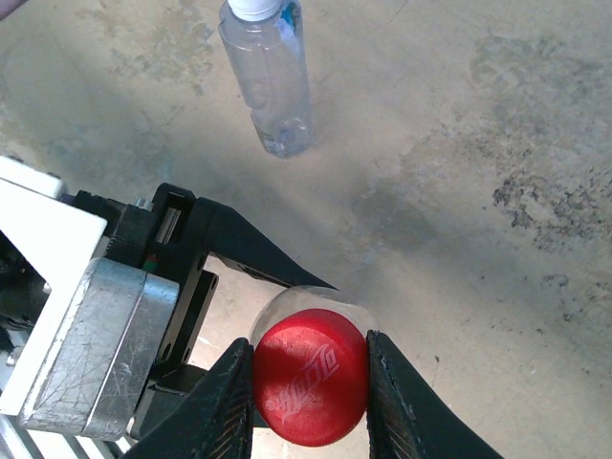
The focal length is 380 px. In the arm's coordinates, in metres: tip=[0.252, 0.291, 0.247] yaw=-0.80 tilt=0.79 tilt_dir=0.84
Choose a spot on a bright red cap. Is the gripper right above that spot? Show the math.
Bright red cap: pixel (311, 376)
Where the gripper would land: (311, 355)
Gap right in the image ~ 0.000 m
Gap up in the image ~ -0.004 m
Image right, in the arm's axes = (cos(yaw), sin(yaw)) = (cos(-0.80), sin(-0.80)) = (0.697, -0.717)
Image up, in the arm's axes = (-sin(yaw), cos(yaw)) = (0.717, 0.697)
Move = gap right * image right + gap up * image up = 0.000 * (0.697, -0.717) + (-0.004) * (0.717, 0.697) = (-0.003, -0.003) m
Target = tip + move = (0.252, 0.291) + (-0.003, -0.003) = (0.249, 0.288) m
Distance to move = sqrt((-0.003)**2 + (-0.003)**2) = 0.004 m
Lined up (within 0.02 m)? 0.004 < 0.02, so yes
